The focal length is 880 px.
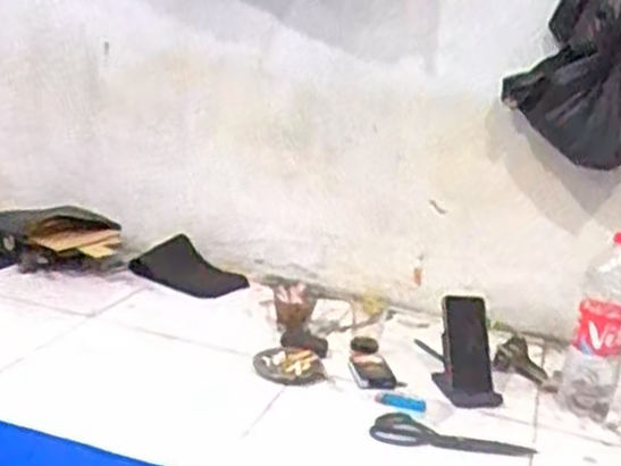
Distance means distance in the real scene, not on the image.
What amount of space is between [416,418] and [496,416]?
0.14 metres

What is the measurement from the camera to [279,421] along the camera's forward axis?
52.90 inches

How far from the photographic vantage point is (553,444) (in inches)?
51.51

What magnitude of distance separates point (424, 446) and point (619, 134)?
697 mm

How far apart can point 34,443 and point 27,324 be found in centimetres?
43.5

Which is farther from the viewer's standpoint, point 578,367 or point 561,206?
point 561,206

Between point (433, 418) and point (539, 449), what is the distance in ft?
0.55

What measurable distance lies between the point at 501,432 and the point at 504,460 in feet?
0.28

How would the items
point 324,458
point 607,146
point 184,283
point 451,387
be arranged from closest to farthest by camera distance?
point 324,458 → point 451,387 → point 607,146 → point 184,283

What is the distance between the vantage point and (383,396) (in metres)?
1.41

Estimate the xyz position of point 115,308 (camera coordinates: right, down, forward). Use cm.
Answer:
(-35.5, 13.7, 161.8)

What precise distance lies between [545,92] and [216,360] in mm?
750

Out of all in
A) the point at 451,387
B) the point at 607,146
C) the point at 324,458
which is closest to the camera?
the point at 324,458

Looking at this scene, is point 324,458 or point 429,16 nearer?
point 324,458

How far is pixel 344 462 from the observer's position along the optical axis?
1.29 metres

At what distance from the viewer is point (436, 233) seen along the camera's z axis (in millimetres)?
1764

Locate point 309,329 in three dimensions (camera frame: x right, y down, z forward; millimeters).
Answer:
(-2, 175, 1616)

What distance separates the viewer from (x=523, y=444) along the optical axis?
1305 mm

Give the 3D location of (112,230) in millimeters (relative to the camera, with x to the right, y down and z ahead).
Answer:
(-385, -6, 1733)

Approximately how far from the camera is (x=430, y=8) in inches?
67.35

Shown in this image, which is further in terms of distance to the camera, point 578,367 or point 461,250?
point 461,250

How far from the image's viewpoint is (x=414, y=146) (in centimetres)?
166.0

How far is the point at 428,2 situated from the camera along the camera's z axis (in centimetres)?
170.9
